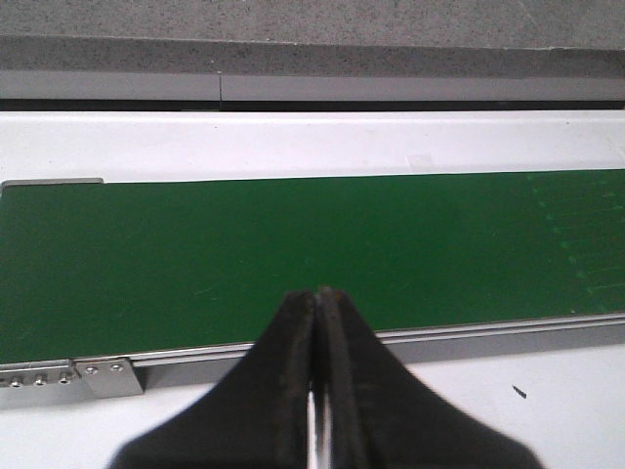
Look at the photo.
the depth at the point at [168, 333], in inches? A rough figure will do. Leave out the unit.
13
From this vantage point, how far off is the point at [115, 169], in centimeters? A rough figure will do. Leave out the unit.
49
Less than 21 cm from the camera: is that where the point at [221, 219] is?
no
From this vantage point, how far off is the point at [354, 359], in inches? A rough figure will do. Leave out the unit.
3
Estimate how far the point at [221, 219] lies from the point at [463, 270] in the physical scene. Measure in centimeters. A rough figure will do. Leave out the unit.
20
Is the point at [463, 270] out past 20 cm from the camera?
yes
